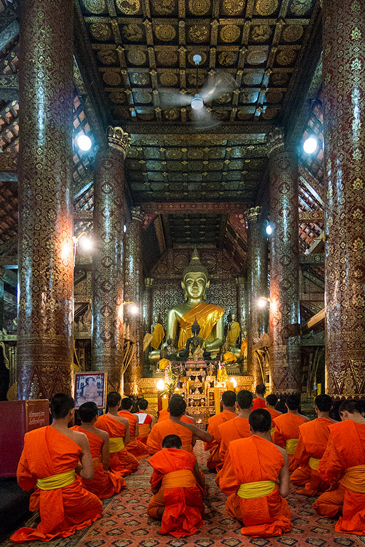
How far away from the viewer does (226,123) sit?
12.2 m

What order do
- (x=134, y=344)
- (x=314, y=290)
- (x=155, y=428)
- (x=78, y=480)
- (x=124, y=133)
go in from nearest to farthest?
(x=78, y=480)
(x=155, y=428)
(x=124, y=133)
(x=134, y=344)
(x=314, y=290)

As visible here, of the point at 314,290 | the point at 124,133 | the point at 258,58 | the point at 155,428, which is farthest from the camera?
the point at 314,290

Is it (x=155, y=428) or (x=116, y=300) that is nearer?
(x=155, y=428)

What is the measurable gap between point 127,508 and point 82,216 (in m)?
9.73

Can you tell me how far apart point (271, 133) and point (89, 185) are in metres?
6.38

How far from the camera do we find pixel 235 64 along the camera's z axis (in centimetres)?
1056

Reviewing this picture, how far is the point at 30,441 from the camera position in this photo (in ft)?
13.1

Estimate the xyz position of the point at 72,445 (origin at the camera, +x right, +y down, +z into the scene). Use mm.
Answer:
(-956, 1497, 4018)

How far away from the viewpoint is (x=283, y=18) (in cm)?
935

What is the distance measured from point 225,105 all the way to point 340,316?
7343 mm

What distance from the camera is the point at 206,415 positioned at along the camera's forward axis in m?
11.7

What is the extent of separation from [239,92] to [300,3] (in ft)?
8.13

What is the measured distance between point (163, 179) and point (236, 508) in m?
12.3

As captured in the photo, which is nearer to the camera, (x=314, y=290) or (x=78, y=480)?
(x=78, y=480)

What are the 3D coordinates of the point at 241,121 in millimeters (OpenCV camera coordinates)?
(1521, -3914, 12223)

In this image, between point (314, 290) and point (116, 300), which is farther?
point (314, 290)

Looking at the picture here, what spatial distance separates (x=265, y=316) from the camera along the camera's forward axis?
1516 centimetres

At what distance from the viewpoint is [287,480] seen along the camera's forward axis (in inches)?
157

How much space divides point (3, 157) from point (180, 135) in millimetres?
6058

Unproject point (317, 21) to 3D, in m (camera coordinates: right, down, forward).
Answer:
(2.61, -4.87, 9.21)

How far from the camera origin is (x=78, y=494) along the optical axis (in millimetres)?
4078

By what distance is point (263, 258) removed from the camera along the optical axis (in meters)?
15.8
